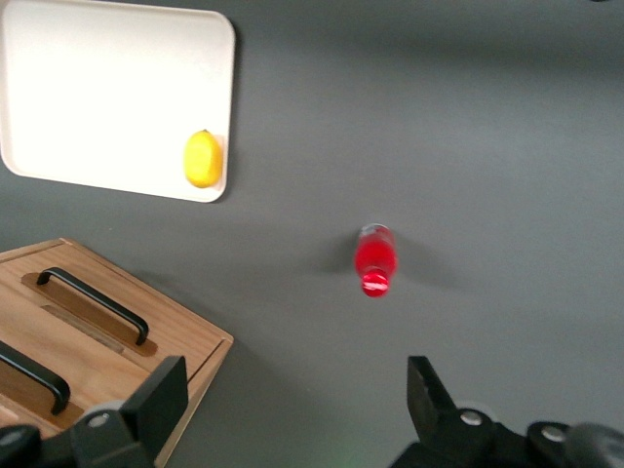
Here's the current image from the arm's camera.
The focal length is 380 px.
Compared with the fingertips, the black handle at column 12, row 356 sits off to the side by 286 mm left.
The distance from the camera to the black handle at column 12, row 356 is 360 mm.
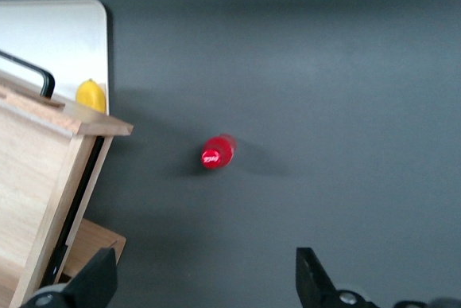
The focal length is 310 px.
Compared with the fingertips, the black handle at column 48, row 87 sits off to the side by 200 mm left.
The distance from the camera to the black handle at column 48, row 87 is 363 mm.
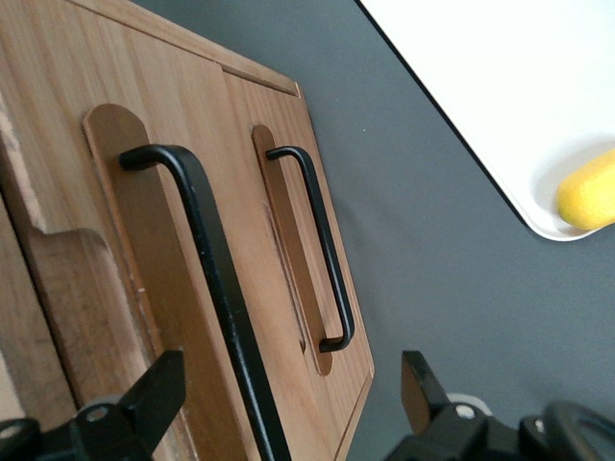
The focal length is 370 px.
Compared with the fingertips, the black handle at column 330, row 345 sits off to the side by 23 mm right.
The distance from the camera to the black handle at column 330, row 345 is 299 mm.
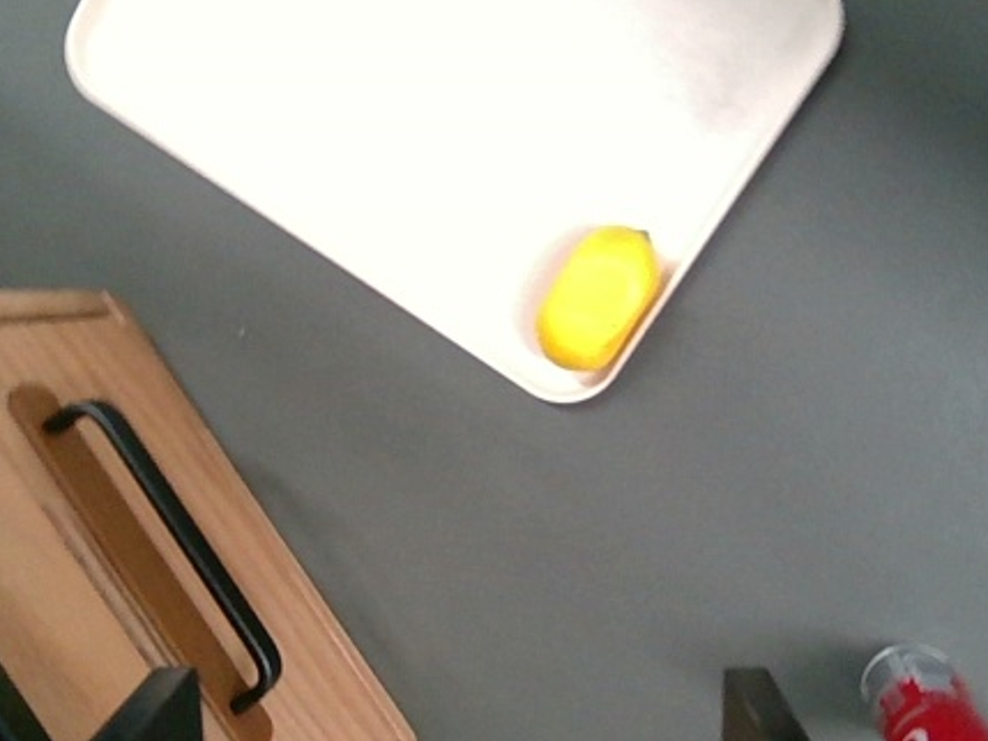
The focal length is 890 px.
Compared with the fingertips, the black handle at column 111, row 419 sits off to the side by 180 mm left.
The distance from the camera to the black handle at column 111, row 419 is 419 mm.
